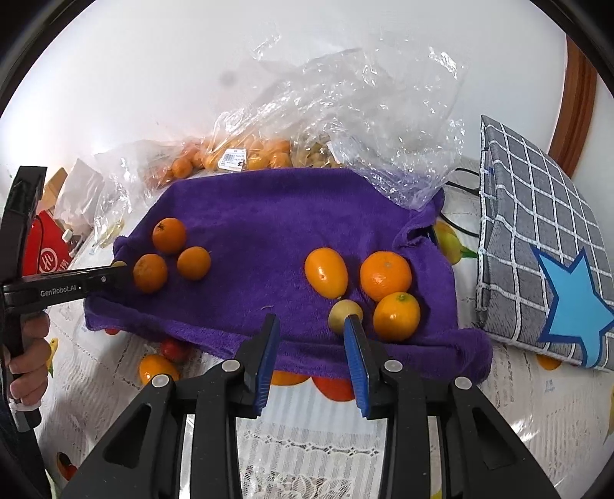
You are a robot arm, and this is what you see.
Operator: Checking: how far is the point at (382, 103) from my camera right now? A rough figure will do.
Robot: About 23 cm
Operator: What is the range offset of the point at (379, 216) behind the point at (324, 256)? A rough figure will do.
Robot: About 6 cm
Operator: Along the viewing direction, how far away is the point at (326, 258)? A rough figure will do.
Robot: About 18 cm
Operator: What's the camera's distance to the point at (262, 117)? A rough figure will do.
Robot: About 33 cm
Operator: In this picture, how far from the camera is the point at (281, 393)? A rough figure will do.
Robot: About 15 cm
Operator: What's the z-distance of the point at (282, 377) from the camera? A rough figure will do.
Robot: About 15 cm
